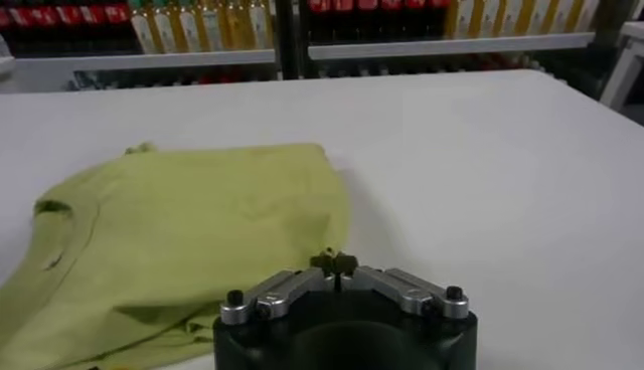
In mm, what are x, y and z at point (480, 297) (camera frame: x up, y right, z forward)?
(-79, 113, 243)

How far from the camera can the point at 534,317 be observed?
0.751 ft

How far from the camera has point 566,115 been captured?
46.5cm

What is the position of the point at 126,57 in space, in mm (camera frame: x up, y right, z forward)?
(411, -626, 1037)

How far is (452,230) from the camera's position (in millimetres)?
297

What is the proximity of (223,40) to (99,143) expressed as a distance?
0.713 meters

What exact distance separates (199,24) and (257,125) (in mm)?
735

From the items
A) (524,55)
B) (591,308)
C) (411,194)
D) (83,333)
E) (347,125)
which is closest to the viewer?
(83,333)

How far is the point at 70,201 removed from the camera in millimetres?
302

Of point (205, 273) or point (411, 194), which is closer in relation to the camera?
point (205, 273)

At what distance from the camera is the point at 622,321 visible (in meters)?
0.225

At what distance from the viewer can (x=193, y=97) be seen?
56.4 cm

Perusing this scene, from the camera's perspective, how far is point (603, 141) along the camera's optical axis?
16.06 inches

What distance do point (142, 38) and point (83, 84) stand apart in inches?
16.18

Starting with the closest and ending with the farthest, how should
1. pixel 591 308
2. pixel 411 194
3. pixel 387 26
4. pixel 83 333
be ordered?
pixel 83 333 → pixel 591 308 → pixel 411 194 → pixel 387 26

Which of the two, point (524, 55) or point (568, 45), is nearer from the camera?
point (568, 45)

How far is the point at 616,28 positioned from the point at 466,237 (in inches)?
43.15

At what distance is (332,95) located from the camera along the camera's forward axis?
1.799 feet

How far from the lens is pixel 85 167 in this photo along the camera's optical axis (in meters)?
0.400

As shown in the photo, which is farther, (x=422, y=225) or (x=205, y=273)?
(x=422, y=225)

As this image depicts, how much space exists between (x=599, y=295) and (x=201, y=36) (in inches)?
44.26

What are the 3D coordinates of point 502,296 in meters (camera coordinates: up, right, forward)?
(-0.078, 0.129, 0.243)

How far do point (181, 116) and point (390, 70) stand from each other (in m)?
0.928
